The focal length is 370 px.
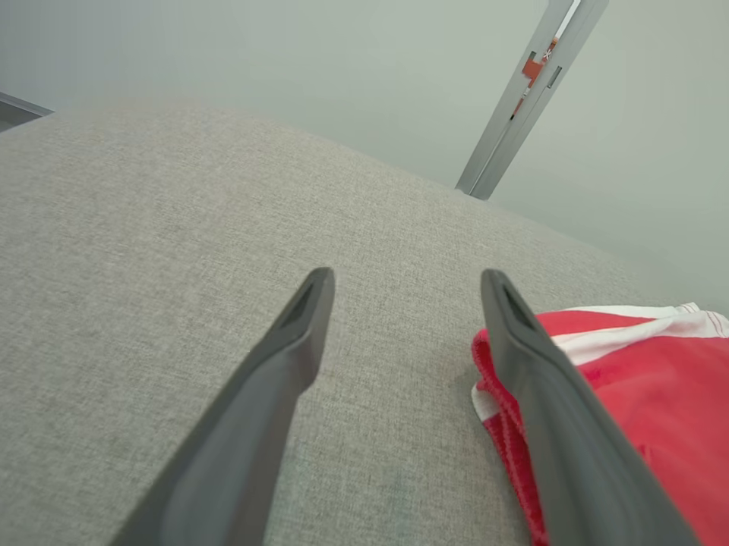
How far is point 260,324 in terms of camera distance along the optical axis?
0.193 m

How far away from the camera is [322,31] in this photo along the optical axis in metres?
0.592

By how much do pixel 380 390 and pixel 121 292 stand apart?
134 millimetres

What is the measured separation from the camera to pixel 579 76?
550 millimetres

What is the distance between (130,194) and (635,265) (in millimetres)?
485

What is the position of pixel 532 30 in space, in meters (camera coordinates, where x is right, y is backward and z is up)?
(0.258, -0.529, 0.374)

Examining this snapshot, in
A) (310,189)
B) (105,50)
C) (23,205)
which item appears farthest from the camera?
(105,50)

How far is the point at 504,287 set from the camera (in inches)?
3.66

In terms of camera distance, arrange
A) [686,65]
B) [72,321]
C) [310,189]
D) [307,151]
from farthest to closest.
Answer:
1. [686,65]
2. [307,151]
3. [310,189]
4. [72,321]

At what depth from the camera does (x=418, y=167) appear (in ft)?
2.298

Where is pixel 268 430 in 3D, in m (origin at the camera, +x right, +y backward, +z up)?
(-0.017, -0.067, -0.028)

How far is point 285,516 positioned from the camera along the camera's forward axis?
14.0 cm

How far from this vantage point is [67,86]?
29.00 inches

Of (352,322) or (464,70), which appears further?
(464,70)

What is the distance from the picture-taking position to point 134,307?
182 mm

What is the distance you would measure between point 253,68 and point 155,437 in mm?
667

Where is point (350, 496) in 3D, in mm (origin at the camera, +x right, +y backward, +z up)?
(-5, -151, -90)

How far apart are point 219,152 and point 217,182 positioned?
0.046 meters

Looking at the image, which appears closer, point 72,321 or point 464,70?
point 72,321

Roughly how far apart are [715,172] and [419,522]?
798 mm

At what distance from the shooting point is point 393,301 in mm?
230

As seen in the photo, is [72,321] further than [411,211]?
No

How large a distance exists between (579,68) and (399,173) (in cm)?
40.9
